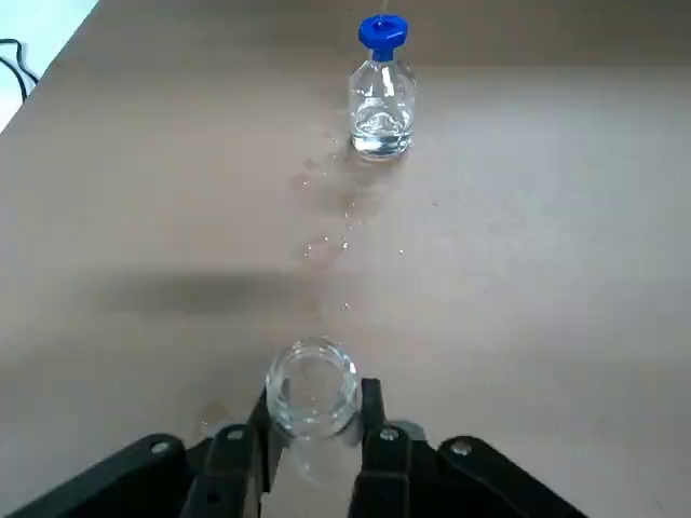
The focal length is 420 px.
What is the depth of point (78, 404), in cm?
27.3
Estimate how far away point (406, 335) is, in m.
0.288
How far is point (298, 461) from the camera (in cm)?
15.0
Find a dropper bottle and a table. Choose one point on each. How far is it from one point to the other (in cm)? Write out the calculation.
Dropper bottle: at (381, 112), depth ≈ 35.1 cm
Table: at (561, 237), depth ≈ 32.6 cm
Gap in the image plane ≈ 17.5 cm
Depth gap = 35.1 - 32.6 = 2.5 cm
Straight-line distance = sqrt(gap in the image plane^2 + depth gap^2) = sqrt(17.5^2 + 2.5^2) = 17.7 cm
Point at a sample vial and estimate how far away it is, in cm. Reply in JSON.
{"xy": [311, 372], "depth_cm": 14.2}
